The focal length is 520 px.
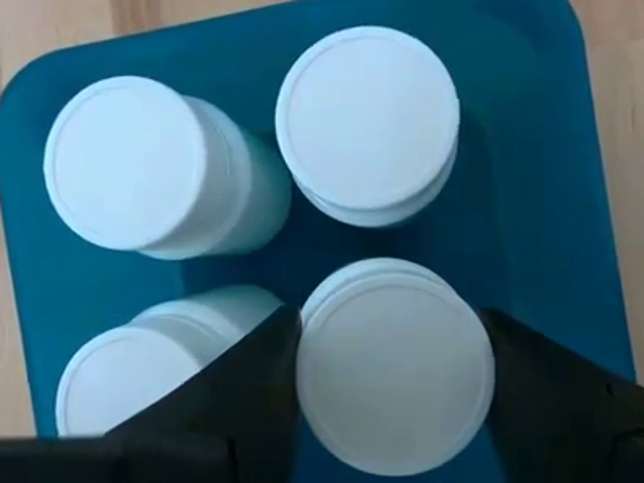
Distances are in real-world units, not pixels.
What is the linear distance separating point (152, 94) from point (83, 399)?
64mm

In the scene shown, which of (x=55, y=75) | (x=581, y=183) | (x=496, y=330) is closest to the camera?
(x=496, y=330)

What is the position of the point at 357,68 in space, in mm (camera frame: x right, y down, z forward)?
(7, -33, 100)

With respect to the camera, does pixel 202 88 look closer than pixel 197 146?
No

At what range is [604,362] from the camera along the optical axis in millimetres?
150

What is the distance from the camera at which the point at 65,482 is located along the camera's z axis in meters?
0.036

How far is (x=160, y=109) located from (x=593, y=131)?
121 millimetres

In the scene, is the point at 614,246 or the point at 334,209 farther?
the point at 614,246

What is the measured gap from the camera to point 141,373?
106 mm

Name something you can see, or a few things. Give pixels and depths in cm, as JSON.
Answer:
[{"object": "cap", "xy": [304, 367], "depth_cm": 9.4}]

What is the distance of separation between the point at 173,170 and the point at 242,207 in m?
0.023

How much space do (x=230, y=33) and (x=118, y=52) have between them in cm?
3.9

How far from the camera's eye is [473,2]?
0.150 m

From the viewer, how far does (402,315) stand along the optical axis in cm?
9.3

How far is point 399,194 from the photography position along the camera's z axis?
0.101 meters

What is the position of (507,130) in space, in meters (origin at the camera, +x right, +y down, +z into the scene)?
(0.055, -0.033, 0.151)

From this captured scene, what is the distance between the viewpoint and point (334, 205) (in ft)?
0.348

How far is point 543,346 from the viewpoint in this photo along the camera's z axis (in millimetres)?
83
